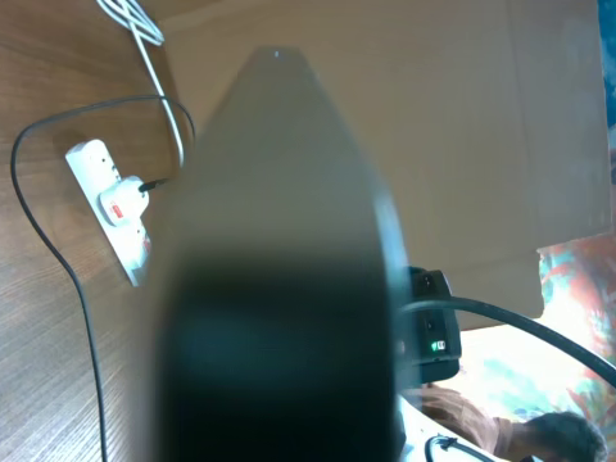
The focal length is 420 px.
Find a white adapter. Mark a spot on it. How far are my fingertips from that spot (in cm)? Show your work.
Where the fingertips would meet: at (275, 379), depth ≈ 9.5 cm
White adapter: at (117, 200), depth ≈ 49.7 cm
Ahead = object depth − fingertip depth = 49.7 − 9.5 = 40.2 cm
Right of the fingertips ≈ -19.3 cm
Down from the fingertips ≈ -7.1 cm
Straight-line distance = √(ahead² + right² + down²) = √(40.2² + (-19.3)² + (-7.1)²) = 45.2 cm
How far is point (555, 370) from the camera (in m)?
2.29
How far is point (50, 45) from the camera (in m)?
0.50
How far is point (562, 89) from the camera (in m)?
0.73
